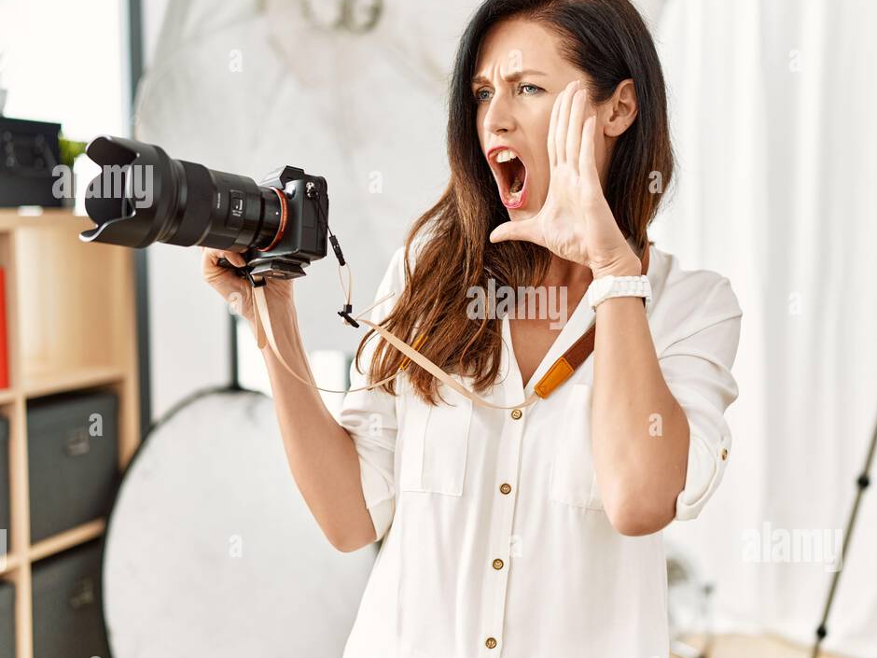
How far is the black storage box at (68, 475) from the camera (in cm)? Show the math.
Endpoints: (70, 394), (73, 528)
Real size ≈ 26.6 cm
Apparent size = sqrt((73 - 70)^2 + (528 - 394)^2) = 134 px
Focal length ≈ 970 px
Depth = focal length * real size / apparent size = 970 * 26.6 / 134 = 192.6 cm
